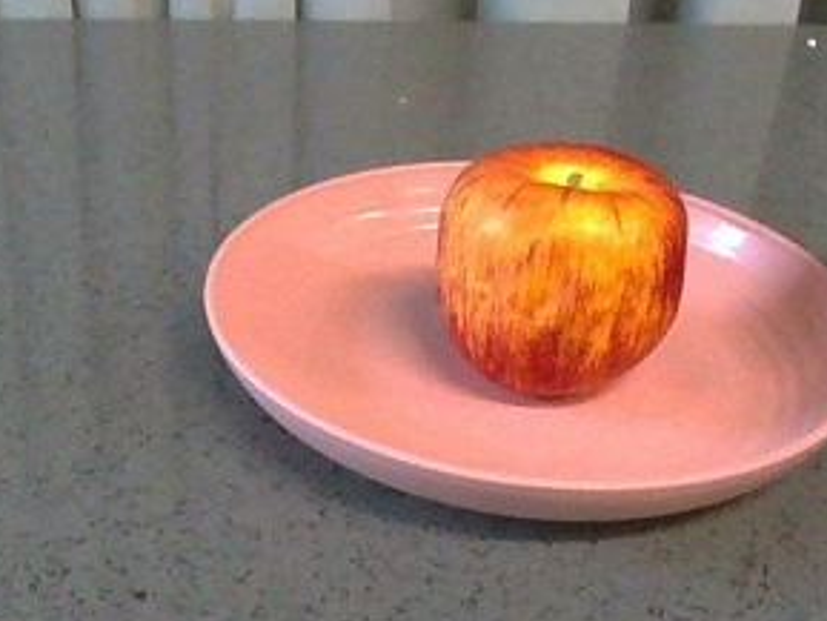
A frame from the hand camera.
**I'm curious how wide the apple is. [m] Return JSON.**
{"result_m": 0.065}

**How far into the scene is the apple, counting from the camera? [m] Return JSON.**
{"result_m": 0.291}

**i need the depth for the plate
[m] Return JSON.**
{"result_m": 0.355}

